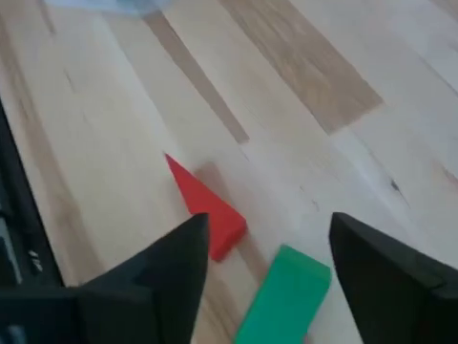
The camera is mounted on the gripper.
Input: The green block at (288, 300) doesn't move. Which direction in the frame, up or down, does the red block at (203, 202) have to travel to reach it?
(A) up (B) down
Output: (B)
Input: Which sideways direction should the gripper take to stay clear of the green block at (288, 300)?
(A) left (B) right
Output: (A)
Input: Taking the green block at (288, 300) as reference, does the red block at (203, 202) lie to the right or left of it in the picture?
(A) right (B) left
Output: (B)
